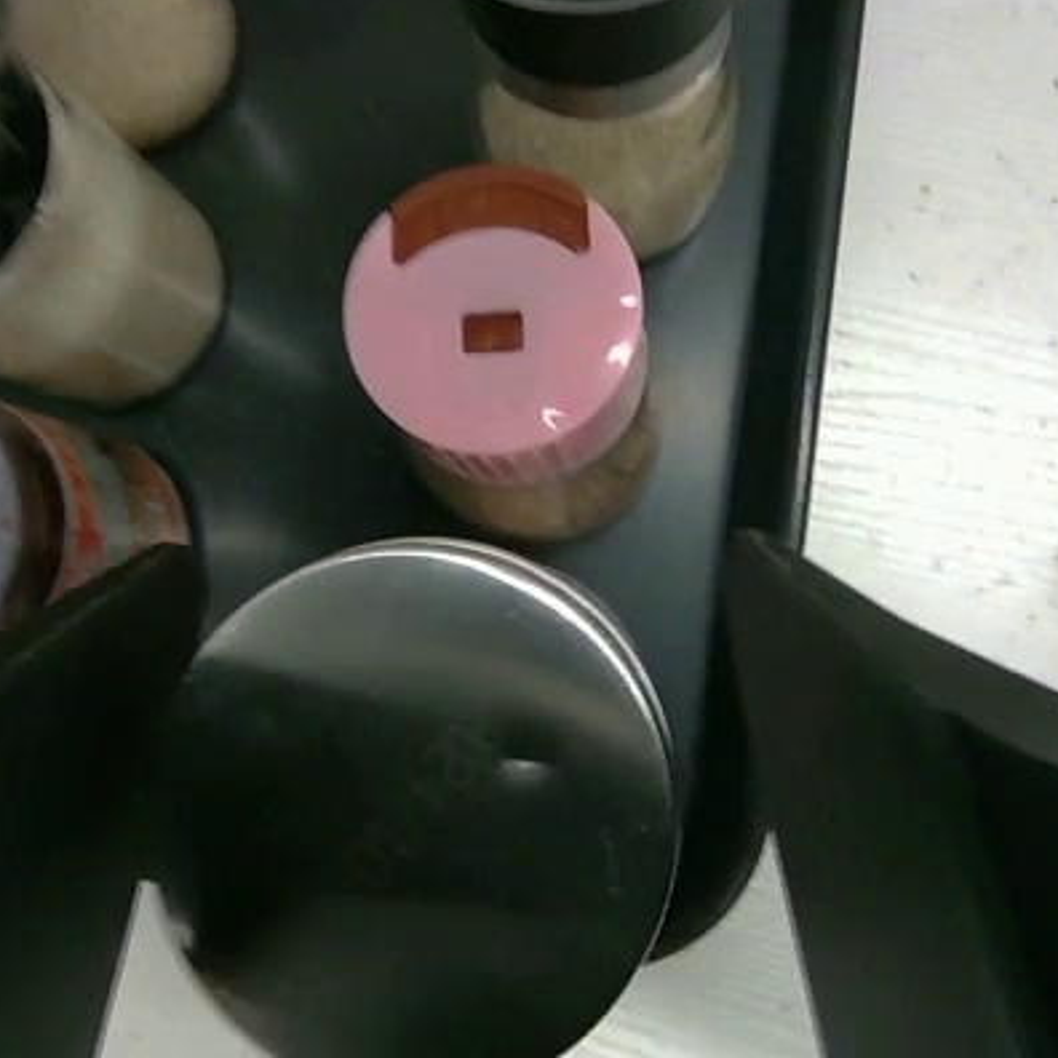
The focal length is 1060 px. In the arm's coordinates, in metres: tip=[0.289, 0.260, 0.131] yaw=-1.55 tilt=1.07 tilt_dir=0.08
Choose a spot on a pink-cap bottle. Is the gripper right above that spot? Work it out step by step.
Pink-cap bottle: at (495, 303)
Spot straight below the gripper: (461, 562)
Offset right in the picture ≈ 0.005 m
Offset up in the picture ≈ 0.039 m
Picture right, in the arm's axes = (cos(yaw), sin(yaw)) = (cos(-1.55), sin(-1.55)) = (0.021, -1.000)
Picture up, in the arm's axes = (-sin(yaw), cos(yaw)) = (1.000, 0.021)
Move = offset right × picture right + offset up × picture up = 0.005 × (0.021, -1.000) + 0.039 × (1.000, 0.021) = (0.039, -0.004) m
Goal = tip + move = (0.289, 0.260) + (0.039, -0.004) = (0.328, 0.256) m
Length of the move = √(0.039² + (-0.004)²) = 0.039 m
Lined up (within 0.02 m)? 0.039 ≥ 0.02, so no
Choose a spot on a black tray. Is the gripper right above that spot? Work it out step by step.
Black tray: at (351, 102)
Spot straight below the gripper: (461, 562)
Offset right in the picture ≈ -0.046 m
Offset up in the picture ≈ 0.132 m
Picture right, in the arm's axes = (cos(yaw), sin(yaw)) = (cos(-1.55), sin(-1.55)) = (0.021, -1.000)
Picture up, in the arm's axes = (-sin(yaw), cos(yaw)) = (1.000, 0.021)
Move = offset right × picture right + offset up × picture up = -0.046 × (0.021, -1.000) + 0.132 × (1.000, 0.021) = (0.131, 0.049) m
Goal = tip + move = (0.289, 0.260) + (0.131, 0.049) = (0.420, 0.309) m
Length of the move = √(0.131² + 0.049²) = 0.140 m
Lined up (within 0.02 m)? 0.140 ≥ 0.02, so no
